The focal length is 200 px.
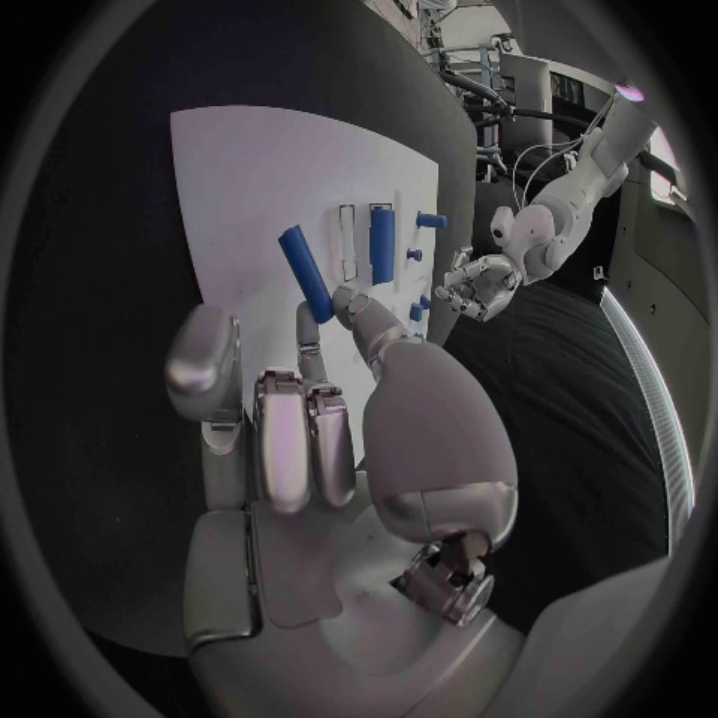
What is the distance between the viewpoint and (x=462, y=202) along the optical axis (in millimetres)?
452

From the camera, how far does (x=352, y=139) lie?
0.145 m

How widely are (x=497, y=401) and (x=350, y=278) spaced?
3.361 feet

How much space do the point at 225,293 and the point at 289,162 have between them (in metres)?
0.088

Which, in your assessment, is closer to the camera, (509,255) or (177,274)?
(177,274)

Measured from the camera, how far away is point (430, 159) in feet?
0.865

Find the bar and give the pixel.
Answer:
[305, 269]

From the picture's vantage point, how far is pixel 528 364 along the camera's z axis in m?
0.984

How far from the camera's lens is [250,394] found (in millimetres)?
147

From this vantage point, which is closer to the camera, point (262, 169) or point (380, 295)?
point (262, 169)

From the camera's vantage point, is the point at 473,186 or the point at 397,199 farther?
the point at 473,186

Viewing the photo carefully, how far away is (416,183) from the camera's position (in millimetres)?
242

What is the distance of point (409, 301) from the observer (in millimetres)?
317

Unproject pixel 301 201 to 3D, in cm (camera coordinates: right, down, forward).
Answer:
(-4.0, -9.6, 13.3)

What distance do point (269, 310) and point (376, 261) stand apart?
10.6 cm

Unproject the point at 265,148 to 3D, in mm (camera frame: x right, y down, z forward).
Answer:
(-58, -111, 98)

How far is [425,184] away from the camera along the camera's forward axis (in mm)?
262
